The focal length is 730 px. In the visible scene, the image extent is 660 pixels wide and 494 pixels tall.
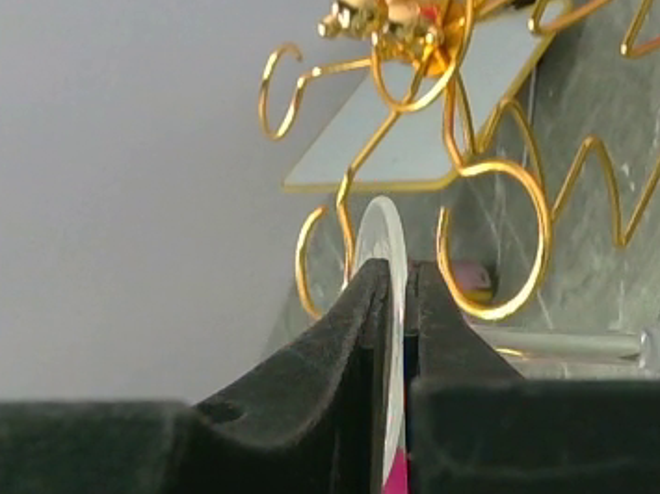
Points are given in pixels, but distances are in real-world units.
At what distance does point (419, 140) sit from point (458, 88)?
295 mm

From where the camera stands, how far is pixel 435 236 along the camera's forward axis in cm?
74.8

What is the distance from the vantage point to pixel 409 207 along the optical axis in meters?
0.796

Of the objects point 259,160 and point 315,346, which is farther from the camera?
point 259,160

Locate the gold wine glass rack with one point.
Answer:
[428, 26]

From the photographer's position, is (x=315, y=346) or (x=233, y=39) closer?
(x=315, y=346)

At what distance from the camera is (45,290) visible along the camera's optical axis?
2.958 feet

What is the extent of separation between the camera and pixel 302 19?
31.12 inches

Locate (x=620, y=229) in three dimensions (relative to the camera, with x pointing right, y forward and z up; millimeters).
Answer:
(218, 529, 13)

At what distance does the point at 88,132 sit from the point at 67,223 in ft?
0.387

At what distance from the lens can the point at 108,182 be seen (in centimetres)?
84.0

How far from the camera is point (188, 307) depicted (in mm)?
993

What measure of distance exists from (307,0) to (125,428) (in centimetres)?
79.2

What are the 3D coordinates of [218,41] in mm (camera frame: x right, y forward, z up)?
(-116, 776, 217)

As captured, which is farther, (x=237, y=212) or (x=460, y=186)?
(x=237, y=212)

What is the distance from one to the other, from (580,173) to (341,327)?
521mm

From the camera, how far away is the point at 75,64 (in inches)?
29.28

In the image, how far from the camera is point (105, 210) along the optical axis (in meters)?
0.861
